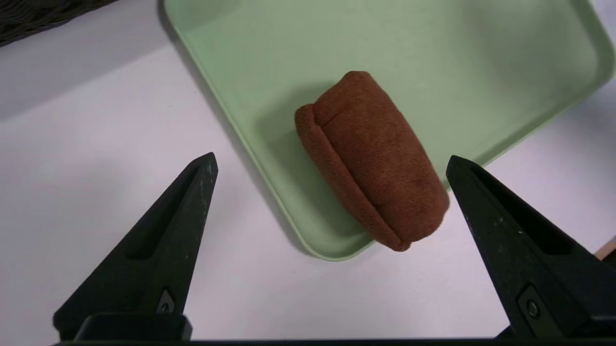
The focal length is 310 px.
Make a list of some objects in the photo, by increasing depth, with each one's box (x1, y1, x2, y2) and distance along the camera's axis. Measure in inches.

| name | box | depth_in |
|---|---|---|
| brown folded cloth | [295, 72, 449, 251] | 8.2 |
| green tray | [165, 0, 614, 261] | 11.8 |

